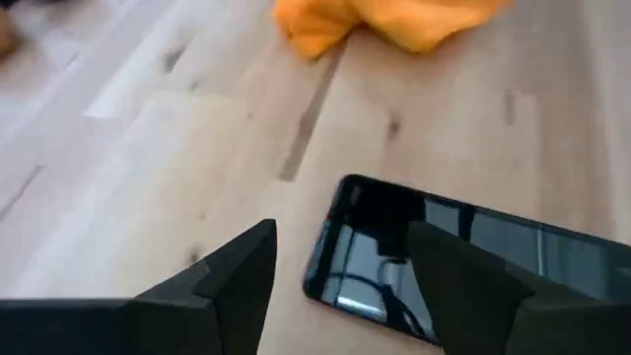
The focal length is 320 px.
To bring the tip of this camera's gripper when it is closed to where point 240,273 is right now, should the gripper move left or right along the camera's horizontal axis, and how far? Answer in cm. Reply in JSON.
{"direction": "left", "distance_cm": 2.7}

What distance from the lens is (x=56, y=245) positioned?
18.7 cm

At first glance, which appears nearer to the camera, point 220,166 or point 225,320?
point 225,320

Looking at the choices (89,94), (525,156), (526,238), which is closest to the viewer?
(526,238)

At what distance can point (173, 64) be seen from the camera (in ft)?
0.859

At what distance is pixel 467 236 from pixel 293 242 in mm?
91

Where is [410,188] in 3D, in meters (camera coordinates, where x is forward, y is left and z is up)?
(0.180, -0.052, -0.004)

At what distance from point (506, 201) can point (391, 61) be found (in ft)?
0.425

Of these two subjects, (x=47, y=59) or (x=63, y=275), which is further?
(x=47, y=59)

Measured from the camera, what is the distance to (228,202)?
0.631 ft

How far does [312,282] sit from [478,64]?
0.637 ft

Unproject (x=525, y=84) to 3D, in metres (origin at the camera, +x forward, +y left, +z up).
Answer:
(0.217, -0.143, 0.067)

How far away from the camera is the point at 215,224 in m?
0.186

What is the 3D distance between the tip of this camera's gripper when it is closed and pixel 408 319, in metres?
0.067

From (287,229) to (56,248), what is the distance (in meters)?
0.138

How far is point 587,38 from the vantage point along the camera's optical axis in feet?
0.764

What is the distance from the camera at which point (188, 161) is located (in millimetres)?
210

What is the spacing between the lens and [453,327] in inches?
3.17

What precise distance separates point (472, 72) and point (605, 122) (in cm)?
8.6

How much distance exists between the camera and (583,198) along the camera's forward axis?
0.174m

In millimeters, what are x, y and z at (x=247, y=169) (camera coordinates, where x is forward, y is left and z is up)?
(203, 45, 8)

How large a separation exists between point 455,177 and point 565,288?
0.423 feet

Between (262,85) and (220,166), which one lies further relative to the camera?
(262,85)

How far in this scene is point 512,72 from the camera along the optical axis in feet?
0.734

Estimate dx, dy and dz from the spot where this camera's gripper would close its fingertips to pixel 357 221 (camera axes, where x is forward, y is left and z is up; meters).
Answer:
(0.064, -0.011, -0.003)

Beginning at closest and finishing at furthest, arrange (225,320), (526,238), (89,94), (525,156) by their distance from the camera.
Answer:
1. (225,320)
2. (526,238)
3. (525,156)
4. (89,94)

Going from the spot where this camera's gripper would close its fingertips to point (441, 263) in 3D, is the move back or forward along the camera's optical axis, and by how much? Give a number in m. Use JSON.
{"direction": "back", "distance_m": 0.024}
